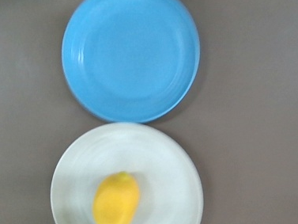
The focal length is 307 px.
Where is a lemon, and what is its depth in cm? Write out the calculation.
Position in the image: (116, 202)
Edges: (96, 195), (136, 210)
Size in pixels = √((136 - 96)² + (210 - 195)²) = 43 px
Physical size ≈ 6.0 cm
Distance from the camera = focal length · physical size / size in pixels = 307 · 6.0 / 43 = 42.8 cm
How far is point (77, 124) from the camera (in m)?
0.464
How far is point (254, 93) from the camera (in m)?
0.443
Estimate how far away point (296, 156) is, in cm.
44.4
